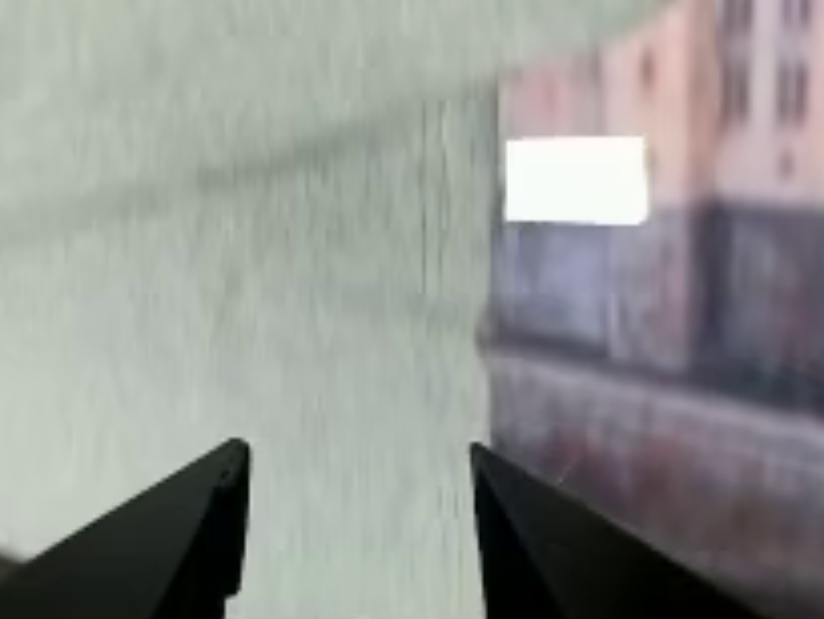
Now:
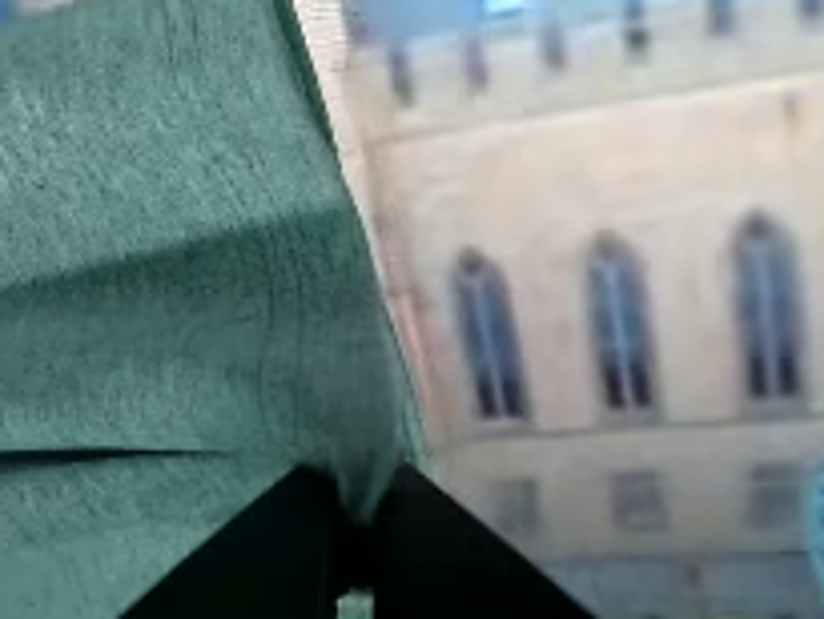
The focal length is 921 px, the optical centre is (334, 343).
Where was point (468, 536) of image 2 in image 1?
on the gripper
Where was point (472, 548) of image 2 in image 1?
on the gripper
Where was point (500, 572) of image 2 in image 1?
on the gripper
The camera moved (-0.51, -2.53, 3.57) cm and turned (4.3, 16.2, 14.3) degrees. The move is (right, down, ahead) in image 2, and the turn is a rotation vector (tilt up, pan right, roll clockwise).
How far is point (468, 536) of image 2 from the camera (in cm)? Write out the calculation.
Match in image 1: it moves with the camera, so can't triangulate
Depth ≈ 15.0 cm
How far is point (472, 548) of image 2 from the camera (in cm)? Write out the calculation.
Match in image 1: it moves with the camera, so can't triangulate
Depth ≈ 14.4 cm
